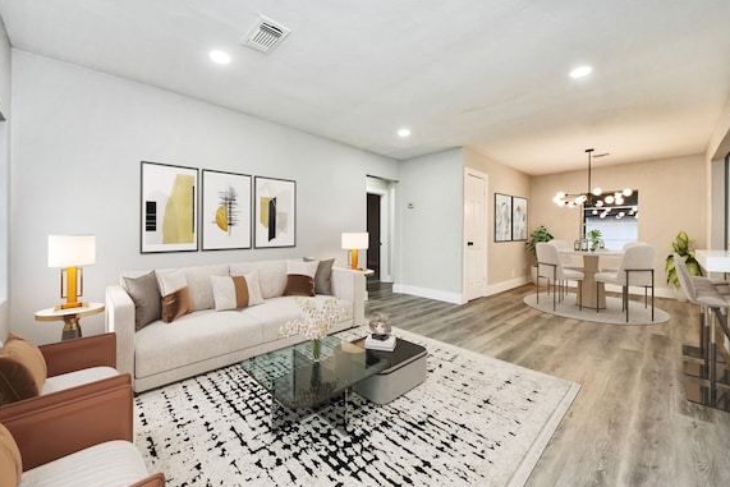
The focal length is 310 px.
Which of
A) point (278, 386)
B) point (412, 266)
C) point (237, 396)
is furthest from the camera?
point (412, 266)

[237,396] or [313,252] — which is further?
[313,252]

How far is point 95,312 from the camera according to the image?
2445 mm

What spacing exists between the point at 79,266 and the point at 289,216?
7.36ft

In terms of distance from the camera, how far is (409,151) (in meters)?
5.54

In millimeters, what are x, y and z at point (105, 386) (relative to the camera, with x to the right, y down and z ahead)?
(-1115, 617, 1341)

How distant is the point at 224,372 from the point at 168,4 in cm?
277

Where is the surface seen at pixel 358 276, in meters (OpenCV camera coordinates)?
(-0.07, 0.41, 3.79)

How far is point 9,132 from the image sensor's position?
2.51 m

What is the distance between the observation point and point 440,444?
1788 millimetres

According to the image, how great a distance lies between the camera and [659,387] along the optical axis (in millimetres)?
2398

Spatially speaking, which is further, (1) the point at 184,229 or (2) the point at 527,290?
(2) the point at 527,290

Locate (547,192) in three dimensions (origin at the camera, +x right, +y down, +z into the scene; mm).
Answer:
(4336, -1208, 7169)

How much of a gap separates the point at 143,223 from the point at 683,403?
487cm

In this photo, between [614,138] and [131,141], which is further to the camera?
[614,138]

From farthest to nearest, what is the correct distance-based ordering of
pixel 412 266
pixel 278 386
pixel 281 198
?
1. pixel 412 266
2. pixel 281 198
3. pixel 278 386

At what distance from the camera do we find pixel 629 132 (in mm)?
4262

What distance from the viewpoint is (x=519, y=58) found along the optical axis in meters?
2.57

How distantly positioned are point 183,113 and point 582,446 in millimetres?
4494

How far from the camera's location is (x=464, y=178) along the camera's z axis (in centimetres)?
522

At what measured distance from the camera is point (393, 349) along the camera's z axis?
7.80 ft

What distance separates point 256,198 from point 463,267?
347cm

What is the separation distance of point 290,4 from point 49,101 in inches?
92.7
